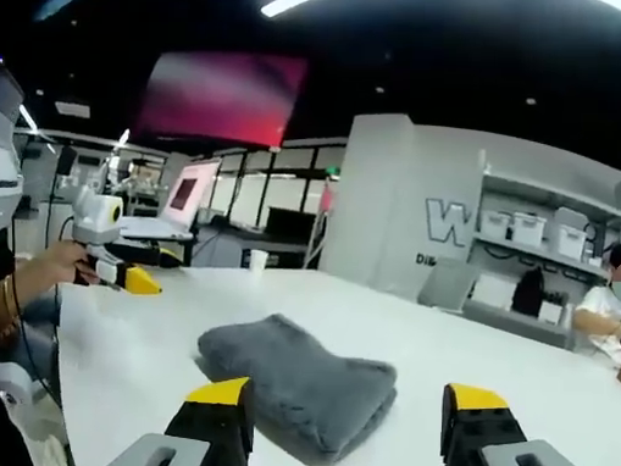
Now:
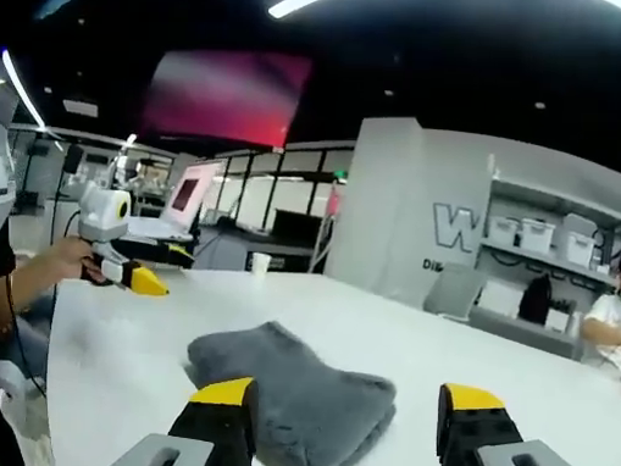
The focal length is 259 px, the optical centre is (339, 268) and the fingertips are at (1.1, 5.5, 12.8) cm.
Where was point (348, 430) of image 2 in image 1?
[355, 410]
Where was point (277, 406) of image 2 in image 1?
[289, 389]
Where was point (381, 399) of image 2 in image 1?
[383, 382]
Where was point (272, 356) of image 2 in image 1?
[280, 346]
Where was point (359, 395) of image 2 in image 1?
[363, 379]
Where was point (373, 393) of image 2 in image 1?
[375, 377]
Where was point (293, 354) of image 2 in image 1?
[298, 343]
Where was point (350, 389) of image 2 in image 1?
[355, 374]
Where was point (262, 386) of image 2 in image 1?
[271, 374]
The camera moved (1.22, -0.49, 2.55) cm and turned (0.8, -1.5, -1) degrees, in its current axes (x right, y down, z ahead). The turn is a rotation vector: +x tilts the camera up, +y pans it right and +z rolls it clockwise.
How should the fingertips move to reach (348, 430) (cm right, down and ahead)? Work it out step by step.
Same point in image 1: (355, 410)
Lens distortion: too large to triangulate
Depth ≈ 22.1 cm
Right of the camera ≈ 0.8 cm
Down from the camera ≈ 16.0 cm
Offset = (right, down, depth) - fingertips = (0.8, 16.0, 22.1) - (1.1, 5.5, 12.8) = (-0.3, 10.5, 9.3) cm
Is that point where the fingertips would close? no
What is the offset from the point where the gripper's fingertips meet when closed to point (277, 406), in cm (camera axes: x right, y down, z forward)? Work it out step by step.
Same point in image 1: (289, 389)
Lens distortion: too large to triangulate
Depth ≈ 23.2 cm
Right of the camera ≈ -6.4 cm
Down from the camera ≈ 14.1 cm
Offset = (right, down, depth) - fingertips = (-6.4, 14.1, 23.2) - (1.1, 5.5, 12.8) = (-7.5, 8.6, 10.4) cm
Is that point where the fingertips would close? no
